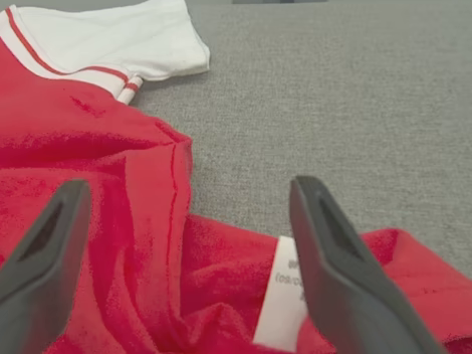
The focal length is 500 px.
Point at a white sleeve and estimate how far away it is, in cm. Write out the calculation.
Pixel: (133, 41)
Endpoints: (17, 59), (202, 42)
Apparent size = √((202 − 17)² + (59 − 42)²) = 186 px
Actual size ≈ 10.7 cm
Depth = focal length × actual size ÷ apparent size = 500 × 10.7 ÷ 186 = 28.8 cm
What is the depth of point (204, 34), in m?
0.30
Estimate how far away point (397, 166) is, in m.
0.20
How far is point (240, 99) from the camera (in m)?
0.24
